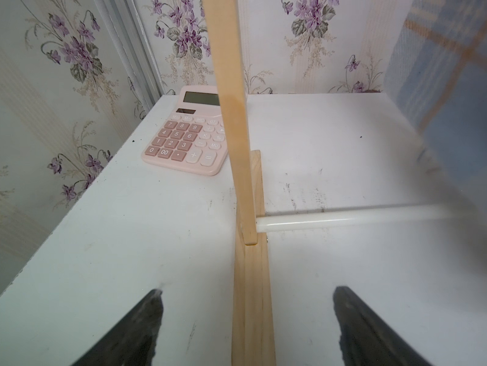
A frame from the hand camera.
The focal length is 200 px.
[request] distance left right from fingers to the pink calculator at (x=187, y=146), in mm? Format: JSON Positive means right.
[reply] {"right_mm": -84}
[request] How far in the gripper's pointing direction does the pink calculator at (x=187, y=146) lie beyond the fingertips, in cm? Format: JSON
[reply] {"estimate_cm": 20.3}
